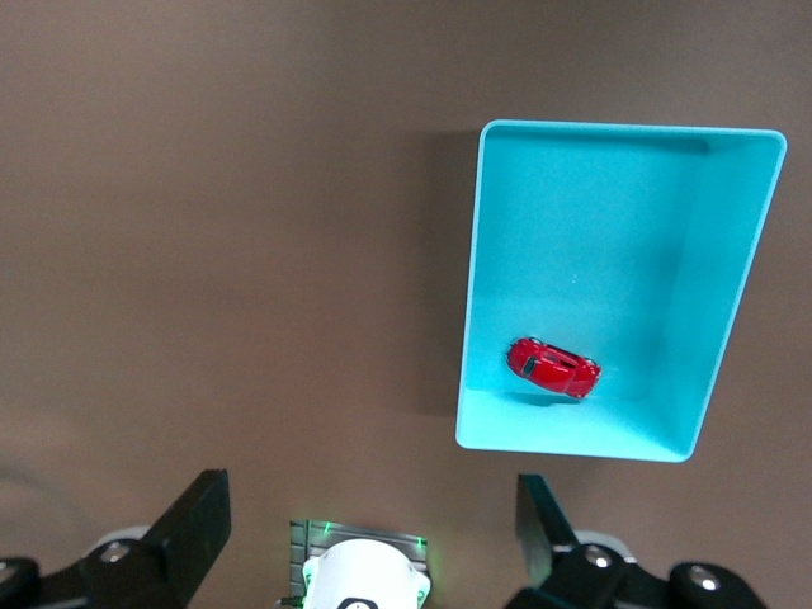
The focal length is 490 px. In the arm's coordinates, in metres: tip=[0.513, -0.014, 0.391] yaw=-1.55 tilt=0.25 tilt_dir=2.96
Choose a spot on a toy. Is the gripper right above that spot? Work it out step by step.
Toy: pixel (553, 368)
Where the gripper would land: (412, 241)
Error right in the image: about 0.145 m
Error up in the image: about -0.125 m
Image right, in the arm's axes = (cos(yaw), sin(yaw)) = (cos(-1.55), sin(-1.55)) = (0.021, -1.000)
Image up, in the arm's axes = (-sin(yaw), cos(yaw)) = (1.000, 0.021)
Move = error right * image right + error up * image up = 0.145 * (0.021, -1.000) + (-0.125) * (1.000, 0.021) = (-0.122, -0.148) m
Target = tip + move = (0.513, -0.014) + (-0.122, -0.148) = (0.391, -0.162) m
Length of the move = sqrt((-0.122)^2 + (-0.148)^2) = 0.192 m
Lined up (within 0.02 m)? 0.192 >= 0.02, so no
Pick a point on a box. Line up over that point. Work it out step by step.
Box: pixel (595, 229)
Where the gripper would land: (412, 241)
Error right in the image: about 0.182 m
Error up in the image: about 0.012 m
Image right, in the arm's axes = (cos(yaw), sin(yaw)) = (cos(-1.55), sin(-1.55)) = (0.021, -1.000)
Image up, in the arm's axes = (-sin(yaw), cos(yaw)) = (1.000, 0.021)
Move = error right * image right + error up * image up = 0.182 * (0.021, -1.000) + 0.012 * (1.000, 0.021) = (0.016, -0.182) m
Target = tip + move = (0.513, -0.014) + (0.016, -0.182) = (0.529, -0.196) m
Length of the move = sqrt(0.016^2 + (-0.182)^2) = 0.183 m
Lined up before the move (within 0.02 m)? 0.183 >= 0.02, so no
